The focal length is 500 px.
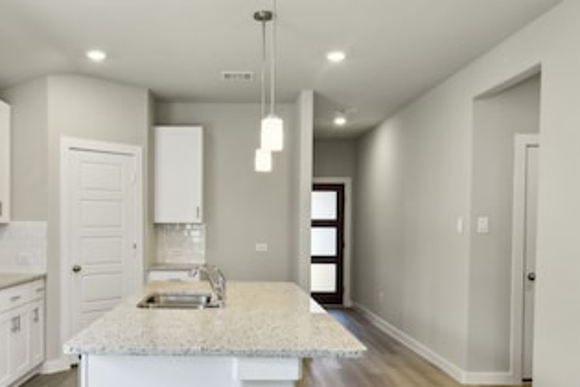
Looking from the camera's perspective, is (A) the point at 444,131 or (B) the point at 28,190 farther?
(A) the point at 444,131

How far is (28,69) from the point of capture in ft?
13.0

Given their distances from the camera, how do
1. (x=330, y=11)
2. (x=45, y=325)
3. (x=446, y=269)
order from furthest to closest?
(x=446, y=269) > (x=45, y=325) > (x=330, y=11)

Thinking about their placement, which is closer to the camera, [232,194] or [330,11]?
[330,11]

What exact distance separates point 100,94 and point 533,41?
11.0 feet

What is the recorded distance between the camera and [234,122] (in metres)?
5.45

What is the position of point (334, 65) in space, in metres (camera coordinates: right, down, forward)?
(0.32, -1.02, 4.31)

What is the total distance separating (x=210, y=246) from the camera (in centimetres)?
533

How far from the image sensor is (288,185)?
5459 millimetres

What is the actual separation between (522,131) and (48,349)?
4277 mm

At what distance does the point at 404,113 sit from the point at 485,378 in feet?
9.75

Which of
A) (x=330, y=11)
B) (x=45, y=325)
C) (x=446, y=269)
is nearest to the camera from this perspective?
(x=330, y=11)

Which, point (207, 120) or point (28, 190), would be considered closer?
point (28, 190)

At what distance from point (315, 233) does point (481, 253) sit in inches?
164

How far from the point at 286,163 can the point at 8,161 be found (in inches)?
107

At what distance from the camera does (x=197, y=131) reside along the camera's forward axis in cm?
504

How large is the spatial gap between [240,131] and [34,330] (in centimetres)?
287

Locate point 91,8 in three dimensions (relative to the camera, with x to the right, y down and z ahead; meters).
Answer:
(-1.23, -1.12, 3.06)

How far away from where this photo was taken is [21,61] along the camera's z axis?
12.4 feet

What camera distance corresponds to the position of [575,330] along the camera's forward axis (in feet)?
9.87

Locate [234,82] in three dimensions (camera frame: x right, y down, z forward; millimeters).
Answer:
(-536, -993, 4673)

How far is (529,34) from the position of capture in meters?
3.61

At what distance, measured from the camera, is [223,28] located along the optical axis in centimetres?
346
